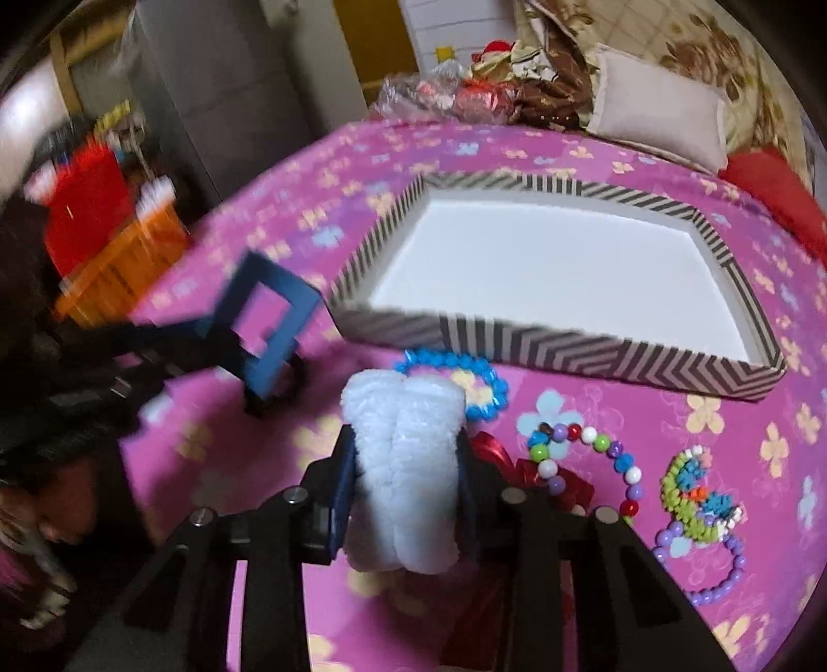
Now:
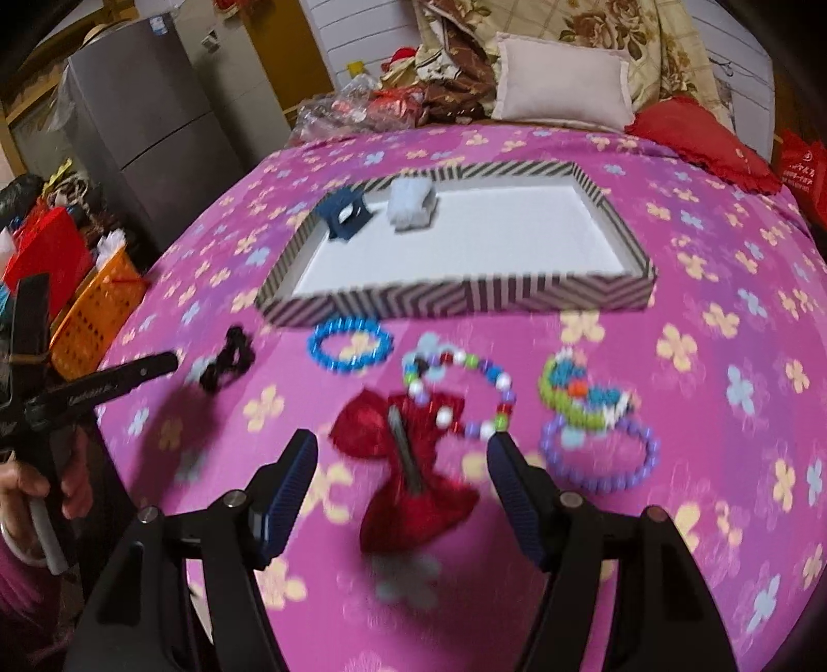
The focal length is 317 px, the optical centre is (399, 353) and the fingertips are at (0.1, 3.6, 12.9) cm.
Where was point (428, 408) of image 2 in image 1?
[562, 495]
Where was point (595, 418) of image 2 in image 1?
[711, 533]
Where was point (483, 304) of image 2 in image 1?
[627, 371]
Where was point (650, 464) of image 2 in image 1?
[734, 579]
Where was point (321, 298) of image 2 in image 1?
[429, 319]
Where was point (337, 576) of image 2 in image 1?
[396, 669]
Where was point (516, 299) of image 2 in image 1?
[663, 373]
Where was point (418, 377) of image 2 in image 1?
[547, 452]
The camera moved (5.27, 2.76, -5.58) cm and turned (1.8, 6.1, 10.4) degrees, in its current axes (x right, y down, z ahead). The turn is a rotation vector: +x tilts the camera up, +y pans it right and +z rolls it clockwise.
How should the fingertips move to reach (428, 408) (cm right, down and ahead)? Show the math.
In image 1: (562, 495)
Lens distortion: too large to triangulate
Estimated depth ≈ 18.2 cm
Right of the camera = (x − centre x) × depth / focal length = (428 − 399) × 18.2 / 317 = 1.7 cm
Down from the camera = (y − centre y) × depth / focal length = (408 − 353) × 18.2 / 317 = 3.2 cm
Offset = (right, down, depth) − fingertips = (1.7, 3.2, 18.2) − (0.1, 3.6, 12.9) = (1.6, -0.4, 5.3) cm
Would the fingertips close on that exact spot? no
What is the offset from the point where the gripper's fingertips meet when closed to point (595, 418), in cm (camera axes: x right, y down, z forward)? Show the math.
In image 1: (711, 533)
Lens distortion: too large to triangulate
Estimated depth ≈ 14.7 cm
Right of the camera ≈ 10.7 cm
Down from the camera ≈ 3.5 cm
Offset = (right, down, depth) − fingertips = (10.7, 3.5, 14.7) − (0.1, 3.6, 12.9) = (10.6, -0.1, 1.8) cm
Would the fingertips close on that exact spot? no
